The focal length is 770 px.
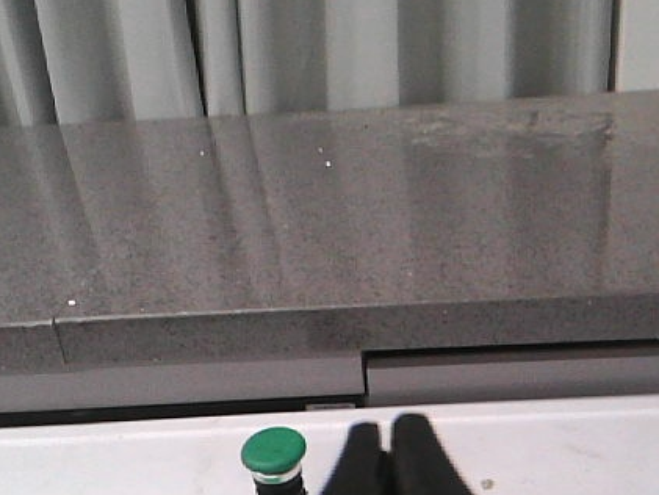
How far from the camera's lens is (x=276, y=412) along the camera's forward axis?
618 mm

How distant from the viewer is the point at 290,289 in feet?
1.957

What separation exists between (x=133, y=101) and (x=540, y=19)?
0.596 m

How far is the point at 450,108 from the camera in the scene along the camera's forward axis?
3.542 ft

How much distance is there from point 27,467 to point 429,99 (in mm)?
773

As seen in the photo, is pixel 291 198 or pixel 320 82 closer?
pixel 291 198

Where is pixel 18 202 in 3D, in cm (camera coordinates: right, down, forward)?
(-32.7, -4.7, 84.5)

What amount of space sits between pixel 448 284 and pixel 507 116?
50.5cm

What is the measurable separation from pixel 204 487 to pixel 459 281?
238 millimetres

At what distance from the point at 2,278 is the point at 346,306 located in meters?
0.304

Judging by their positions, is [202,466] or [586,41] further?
[586,41]

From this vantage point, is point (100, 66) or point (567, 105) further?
point (100, 66)

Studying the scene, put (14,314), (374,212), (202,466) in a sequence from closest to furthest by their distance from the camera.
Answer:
(202,466)
(14,314)
(374,212)

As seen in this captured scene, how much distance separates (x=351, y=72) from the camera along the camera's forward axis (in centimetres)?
113.1

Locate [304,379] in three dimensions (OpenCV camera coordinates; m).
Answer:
(-0.020, 0.105, 0.610)

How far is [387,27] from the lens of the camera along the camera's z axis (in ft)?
3.529

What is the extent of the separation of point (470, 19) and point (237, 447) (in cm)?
74.5

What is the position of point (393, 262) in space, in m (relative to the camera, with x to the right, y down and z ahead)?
(0.052, 0.012, 0.625)

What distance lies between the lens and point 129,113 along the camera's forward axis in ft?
3.861

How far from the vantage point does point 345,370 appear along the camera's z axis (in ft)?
1.959

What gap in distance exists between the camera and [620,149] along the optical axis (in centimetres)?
84.7

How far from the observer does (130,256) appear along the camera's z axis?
0.687 m

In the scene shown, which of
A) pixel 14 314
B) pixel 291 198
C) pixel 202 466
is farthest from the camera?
pixel 291 198
